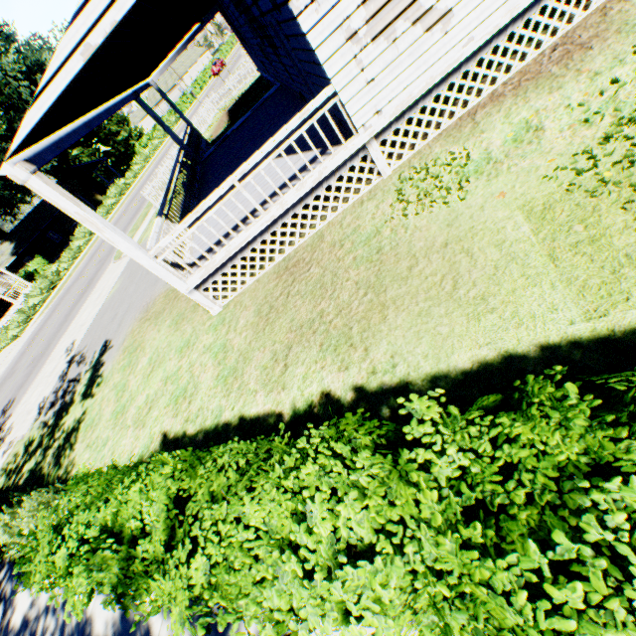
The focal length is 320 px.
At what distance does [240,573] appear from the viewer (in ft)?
6.71

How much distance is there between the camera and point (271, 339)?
6016mm

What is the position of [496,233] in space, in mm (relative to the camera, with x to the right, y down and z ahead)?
(2443, -1164, 4355)

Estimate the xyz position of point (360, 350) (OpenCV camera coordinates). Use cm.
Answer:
(62, 47, 464)

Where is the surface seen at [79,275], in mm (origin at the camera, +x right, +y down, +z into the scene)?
(-18231, -3235, 24359)

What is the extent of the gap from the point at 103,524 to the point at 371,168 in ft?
25.1

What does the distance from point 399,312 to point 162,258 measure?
5.12m

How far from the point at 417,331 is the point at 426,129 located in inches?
180

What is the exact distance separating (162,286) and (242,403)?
7.79m

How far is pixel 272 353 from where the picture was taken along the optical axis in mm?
5773

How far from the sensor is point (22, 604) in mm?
5934

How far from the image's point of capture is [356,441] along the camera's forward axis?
226 centimetres

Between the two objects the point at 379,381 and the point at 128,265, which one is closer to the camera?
the point at 379,381

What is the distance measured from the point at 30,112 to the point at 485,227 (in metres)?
6.93

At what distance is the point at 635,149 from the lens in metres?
3.84

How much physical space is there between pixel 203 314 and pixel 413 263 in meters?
5.65

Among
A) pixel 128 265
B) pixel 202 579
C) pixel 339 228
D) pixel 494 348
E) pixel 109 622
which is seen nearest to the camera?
pixel 202 579

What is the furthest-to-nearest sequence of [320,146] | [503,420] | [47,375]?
[47,375] > [320,146] > [503,420]

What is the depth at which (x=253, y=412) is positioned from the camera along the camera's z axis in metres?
5.23

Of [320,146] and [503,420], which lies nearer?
[503,420]

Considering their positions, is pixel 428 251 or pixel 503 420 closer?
pixel 503 420

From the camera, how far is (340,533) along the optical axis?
1.82 meters

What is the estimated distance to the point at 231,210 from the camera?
28.0 feet
